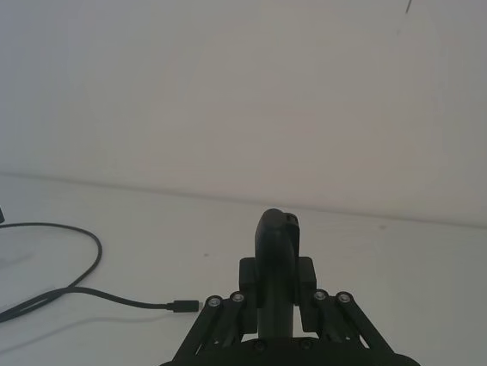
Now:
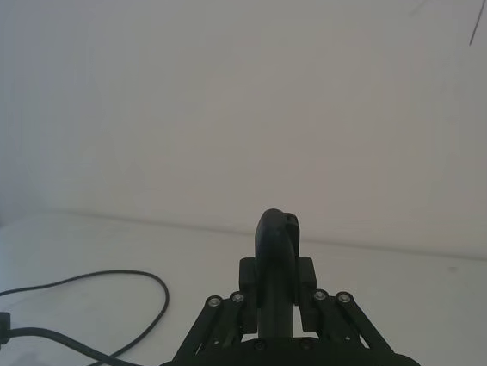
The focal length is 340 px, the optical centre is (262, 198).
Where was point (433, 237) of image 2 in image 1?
[367, 199]
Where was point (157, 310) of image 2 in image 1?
[90, 262]
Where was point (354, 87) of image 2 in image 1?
[296, 48]
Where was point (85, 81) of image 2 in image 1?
[9, 24]
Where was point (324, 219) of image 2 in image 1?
[266, 181]
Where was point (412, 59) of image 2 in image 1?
[351, 23]
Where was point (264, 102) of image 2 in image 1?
[206, 59]
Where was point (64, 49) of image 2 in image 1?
out of view
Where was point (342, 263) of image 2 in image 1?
hidden
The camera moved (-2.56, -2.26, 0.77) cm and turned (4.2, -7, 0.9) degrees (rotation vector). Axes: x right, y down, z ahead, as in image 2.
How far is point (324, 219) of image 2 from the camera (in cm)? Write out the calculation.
Same point in image 1: (266, 181)
Lens distortion: small
Without the rotation = (266, 181) rotated by (-4.2, 7, -0.9) degrees = (308, 206)
Disparity in x = 308 − 324 = -16 px
Pixels from centre = 308 − 262 = 46 px
Depth = (focal length × move right − pixels from centre × move ahead) / disparity = (340 × (-2.56) − 46 × 0.77) / (-16) = (-870.4 − 35.42) / (-16) = -905.82 / (-16) = 56.6 cm
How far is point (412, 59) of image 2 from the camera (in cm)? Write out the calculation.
Same point in image 1: (351, 23)
Lens distortion: small
Without the rotation = (351, 23) rotated by (-4.2, 7, -0.9) degrees = (390, 46)
Disparity in x = 390 − 412 = -22 px
Pixels from centre = 390 − 262 = 128 px
Depth = (focal length × move right − pixels from centre × move ahead) / disparity = (340 × (-2.56) − 128 × 0.77) / (-22) = (-870.4 − 98.56) / (-22) = -968.96 / (-22) = 44.0 cm
